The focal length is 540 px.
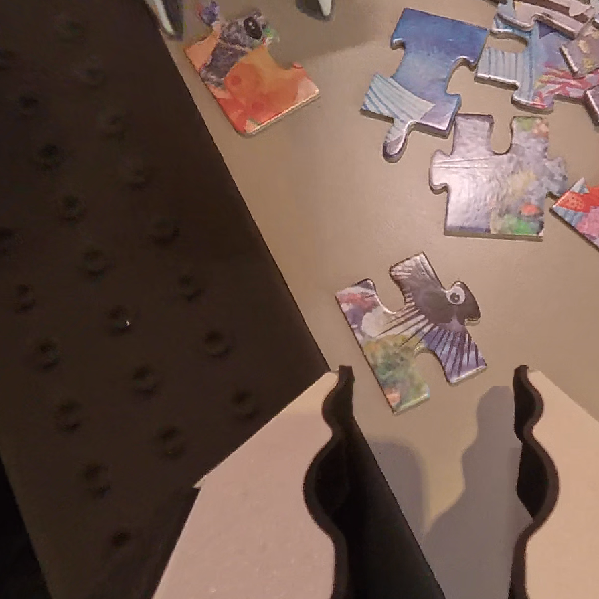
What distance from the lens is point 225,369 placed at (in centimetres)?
17.1

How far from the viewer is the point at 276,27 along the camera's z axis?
0.803 feet

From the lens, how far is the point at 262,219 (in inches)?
8.38

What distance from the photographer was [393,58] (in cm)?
22.6

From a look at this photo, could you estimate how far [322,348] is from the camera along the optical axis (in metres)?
0.187

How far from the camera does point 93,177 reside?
21.1 cm

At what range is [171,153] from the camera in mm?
210

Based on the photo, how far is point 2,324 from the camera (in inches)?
7.76
